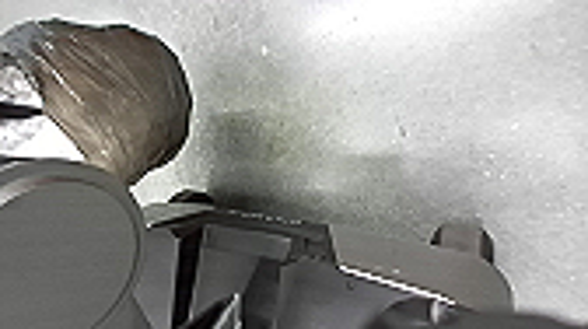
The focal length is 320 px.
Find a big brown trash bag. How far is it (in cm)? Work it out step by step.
Pixel: (103, 71)
Endpoints: (57, 125), (153, 37)
Size in pixels = √((153 - 57)² + (125 - 37)²) = 130 px
True size ≈ 20.0 cm
Depth = focal length × true size / size in pixels = 320 × 20.0 / 130 = 49.2 cm
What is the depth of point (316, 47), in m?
0.645
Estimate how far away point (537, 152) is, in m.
0.472
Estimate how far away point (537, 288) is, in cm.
47.5
